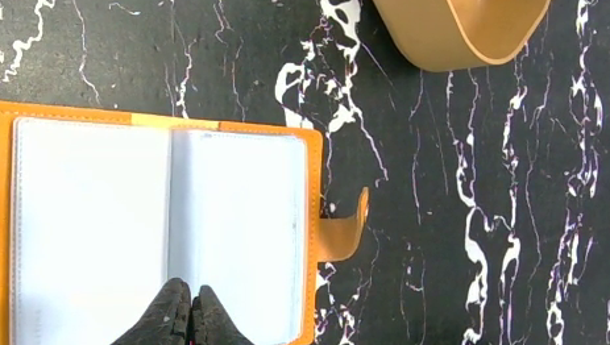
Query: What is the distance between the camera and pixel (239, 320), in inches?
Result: 9.5 in
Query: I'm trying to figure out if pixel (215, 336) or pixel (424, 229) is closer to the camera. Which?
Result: pixel (215, 336)
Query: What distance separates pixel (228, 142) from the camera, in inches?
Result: 9.3 in
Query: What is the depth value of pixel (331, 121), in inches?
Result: 11.5 in
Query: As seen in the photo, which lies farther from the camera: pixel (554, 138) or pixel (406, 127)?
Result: pixel (554, 138)
